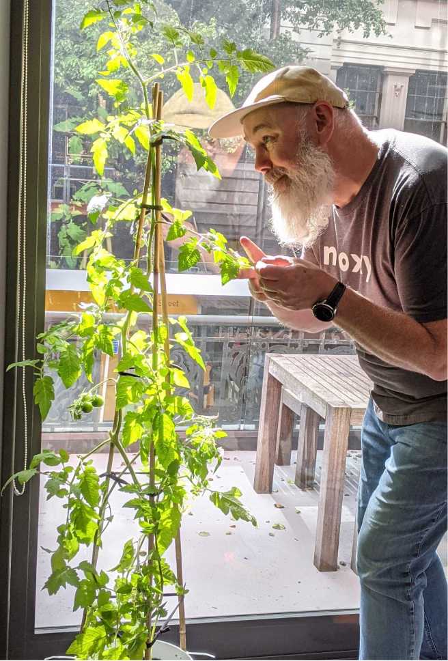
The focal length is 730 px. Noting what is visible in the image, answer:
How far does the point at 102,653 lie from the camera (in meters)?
1.63

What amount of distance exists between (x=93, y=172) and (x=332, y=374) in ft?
2.97

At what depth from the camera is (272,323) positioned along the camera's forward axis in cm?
213

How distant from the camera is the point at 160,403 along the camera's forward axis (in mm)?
1604

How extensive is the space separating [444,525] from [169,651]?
2.52 feet

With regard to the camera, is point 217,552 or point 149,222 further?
point 217,552

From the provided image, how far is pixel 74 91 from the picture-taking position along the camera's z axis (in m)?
1.90

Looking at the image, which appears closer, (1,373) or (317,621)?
(1,373)

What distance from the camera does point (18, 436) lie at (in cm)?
194

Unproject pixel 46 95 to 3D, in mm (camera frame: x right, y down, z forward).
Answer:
(-451, -597, 1858)

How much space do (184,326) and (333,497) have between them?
0.80m

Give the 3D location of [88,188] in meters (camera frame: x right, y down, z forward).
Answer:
(-0.36, -0.38, 1.95)

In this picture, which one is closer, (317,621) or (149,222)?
(149,222)

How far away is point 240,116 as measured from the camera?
5.77 feet

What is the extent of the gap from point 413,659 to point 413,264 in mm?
903

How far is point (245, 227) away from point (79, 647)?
115cm

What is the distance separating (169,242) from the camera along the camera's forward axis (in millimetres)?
2029

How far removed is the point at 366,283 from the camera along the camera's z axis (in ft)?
5.70

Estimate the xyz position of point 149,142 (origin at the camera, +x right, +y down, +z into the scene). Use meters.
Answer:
(-0.16, -0.41, 1.59)

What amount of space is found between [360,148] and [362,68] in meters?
0.47

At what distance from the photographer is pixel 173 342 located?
209 centimetres
